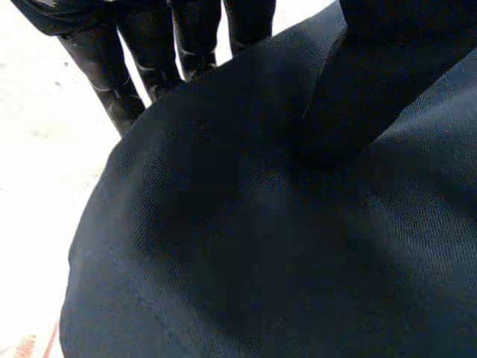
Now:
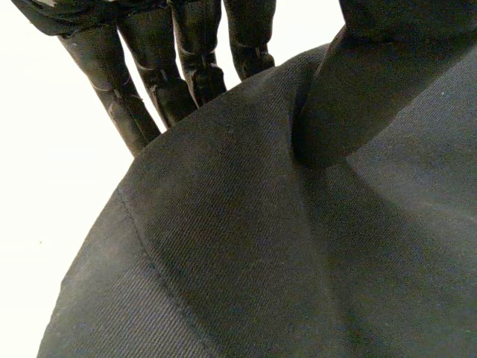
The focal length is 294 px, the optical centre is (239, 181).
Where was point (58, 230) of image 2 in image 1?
out of view
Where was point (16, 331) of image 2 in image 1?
out of view
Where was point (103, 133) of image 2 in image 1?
[3, 90]
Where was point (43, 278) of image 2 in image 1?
out of view
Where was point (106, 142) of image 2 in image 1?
[10, 102]
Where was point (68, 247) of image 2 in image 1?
out of view
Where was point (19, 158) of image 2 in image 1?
out of view
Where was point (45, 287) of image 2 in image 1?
out of view
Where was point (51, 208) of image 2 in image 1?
out of view
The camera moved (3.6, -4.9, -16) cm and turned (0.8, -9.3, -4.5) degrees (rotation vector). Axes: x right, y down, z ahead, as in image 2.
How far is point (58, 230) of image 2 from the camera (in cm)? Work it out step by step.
Same point in image 1: out of view, so can't triangulate
Depth ≈ 59.4 cm
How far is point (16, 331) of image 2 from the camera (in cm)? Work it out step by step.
Same point in image 1: out of view, so can't triangulate
Depth ≈ 55.2 cm
